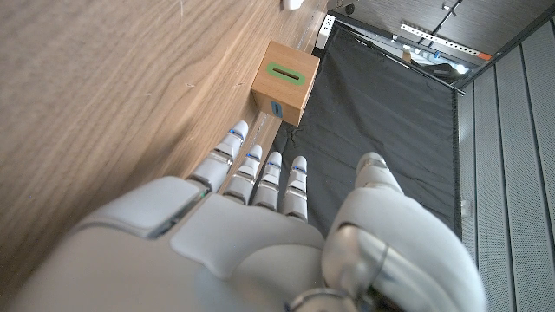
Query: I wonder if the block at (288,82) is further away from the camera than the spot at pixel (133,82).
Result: Yes
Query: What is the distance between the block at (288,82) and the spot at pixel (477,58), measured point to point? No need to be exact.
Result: 98 in
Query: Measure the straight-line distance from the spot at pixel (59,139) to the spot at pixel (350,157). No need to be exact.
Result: 32 in
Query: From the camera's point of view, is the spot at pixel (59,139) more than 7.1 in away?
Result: No
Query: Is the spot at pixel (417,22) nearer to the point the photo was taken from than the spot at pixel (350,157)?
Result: No
